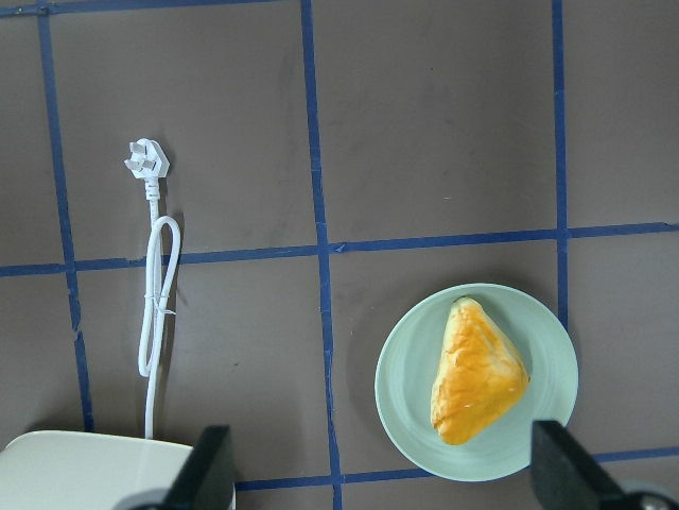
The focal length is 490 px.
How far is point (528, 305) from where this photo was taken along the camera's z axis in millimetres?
468

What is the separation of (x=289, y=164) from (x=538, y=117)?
0.793 feet

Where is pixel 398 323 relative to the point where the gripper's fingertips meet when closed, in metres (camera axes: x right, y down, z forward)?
(0.039, 0.007, 0.301)

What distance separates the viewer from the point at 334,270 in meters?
0.479

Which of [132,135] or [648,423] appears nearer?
[132,135]

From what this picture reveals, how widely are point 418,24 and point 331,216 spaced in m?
0.194

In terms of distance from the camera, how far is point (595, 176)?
475mm

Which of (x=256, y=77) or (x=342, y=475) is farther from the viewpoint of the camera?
(x=342, y=475)

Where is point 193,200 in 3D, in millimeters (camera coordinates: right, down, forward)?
(-145, -49, 468)

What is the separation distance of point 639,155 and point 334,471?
436 mm

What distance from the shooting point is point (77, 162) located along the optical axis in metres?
0.461

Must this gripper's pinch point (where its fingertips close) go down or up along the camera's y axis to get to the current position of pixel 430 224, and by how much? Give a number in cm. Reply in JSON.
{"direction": "up", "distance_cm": 8.6}

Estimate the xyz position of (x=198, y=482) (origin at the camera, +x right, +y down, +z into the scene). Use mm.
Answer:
(-34, 53, 113)

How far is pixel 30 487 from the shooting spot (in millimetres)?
447

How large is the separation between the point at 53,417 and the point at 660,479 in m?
0.632

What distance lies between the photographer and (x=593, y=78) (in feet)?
1.523

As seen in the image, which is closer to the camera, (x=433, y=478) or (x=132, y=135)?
(x=132, y=135)

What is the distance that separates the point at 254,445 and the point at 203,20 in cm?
41.3

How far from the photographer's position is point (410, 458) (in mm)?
475

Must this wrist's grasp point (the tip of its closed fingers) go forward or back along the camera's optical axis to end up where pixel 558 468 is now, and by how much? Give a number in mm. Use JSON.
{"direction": "back", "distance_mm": 33}

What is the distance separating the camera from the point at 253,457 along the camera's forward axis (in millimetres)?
499

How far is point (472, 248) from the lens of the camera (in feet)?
1.576

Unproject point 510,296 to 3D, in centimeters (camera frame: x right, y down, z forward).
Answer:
(15.8, 4.3, 46.8)

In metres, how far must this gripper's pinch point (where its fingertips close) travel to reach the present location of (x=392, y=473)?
0.387

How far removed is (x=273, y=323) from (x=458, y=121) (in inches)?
10.42
